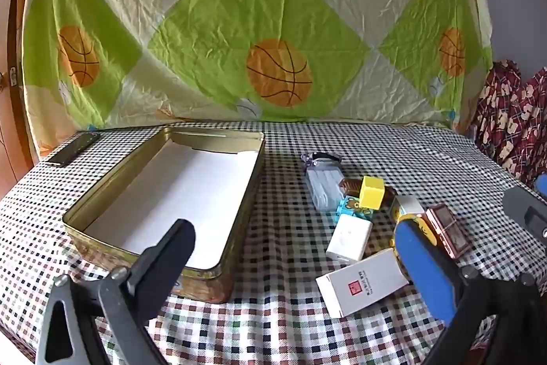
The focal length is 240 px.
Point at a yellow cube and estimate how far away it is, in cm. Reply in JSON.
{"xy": [371, 193], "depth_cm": 26.2}
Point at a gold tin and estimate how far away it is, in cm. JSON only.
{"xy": [212, 285], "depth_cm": 16.2}
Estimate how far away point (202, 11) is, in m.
0.42
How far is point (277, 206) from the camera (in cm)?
31.1
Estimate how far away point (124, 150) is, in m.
0.41
